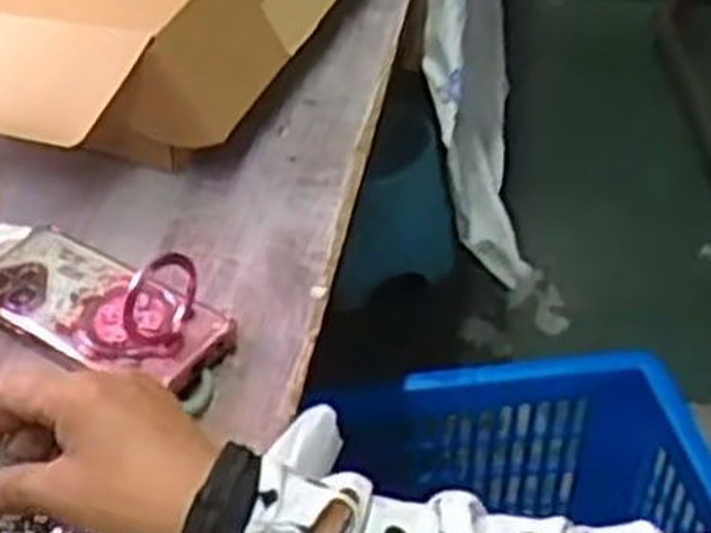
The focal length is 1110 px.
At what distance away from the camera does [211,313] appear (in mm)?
655

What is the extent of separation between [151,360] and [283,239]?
0.475 ft

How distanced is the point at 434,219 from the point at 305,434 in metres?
1.107

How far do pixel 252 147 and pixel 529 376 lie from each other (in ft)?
1.355

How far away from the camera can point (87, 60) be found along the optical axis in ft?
2.316

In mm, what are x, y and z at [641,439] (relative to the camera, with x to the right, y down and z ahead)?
(272, 167, 1123)

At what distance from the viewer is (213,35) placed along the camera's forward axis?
2.426 feet

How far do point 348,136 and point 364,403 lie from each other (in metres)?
0.352

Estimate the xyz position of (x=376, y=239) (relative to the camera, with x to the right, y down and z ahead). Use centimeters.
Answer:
(3.0, -4.0, 167.8)

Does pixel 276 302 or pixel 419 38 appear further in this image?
pixel 419 38

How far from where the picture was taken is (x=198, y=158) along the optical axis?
0.771 metres

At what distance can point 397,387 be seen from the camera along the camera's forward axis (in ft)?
3.555

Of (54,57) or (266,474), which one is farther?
(54,57)

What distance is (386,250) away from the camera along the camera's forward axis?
1.691 meters

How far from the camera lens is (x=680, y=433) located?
1.111 metres

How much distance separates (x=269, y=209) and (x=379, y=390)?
375mm

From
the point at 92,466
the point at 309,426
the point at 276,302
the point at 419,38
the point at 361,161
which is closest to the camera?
the point at 92,466

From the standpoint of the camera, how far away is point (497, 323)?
5.703 ft

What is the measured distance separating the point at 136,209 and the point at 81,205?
0.152 ft

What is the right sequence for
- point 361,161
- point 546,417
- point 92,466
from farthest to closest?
1. point 546,417
2. point 361,161
3. point 92,466

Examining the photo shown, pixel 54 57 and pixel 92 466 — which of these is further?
pixel 54 57

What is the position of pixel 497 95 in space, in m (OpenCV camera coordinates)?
(0.192, -0.236, 1.555)

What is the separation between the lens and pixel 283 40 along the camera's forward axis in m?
0.817
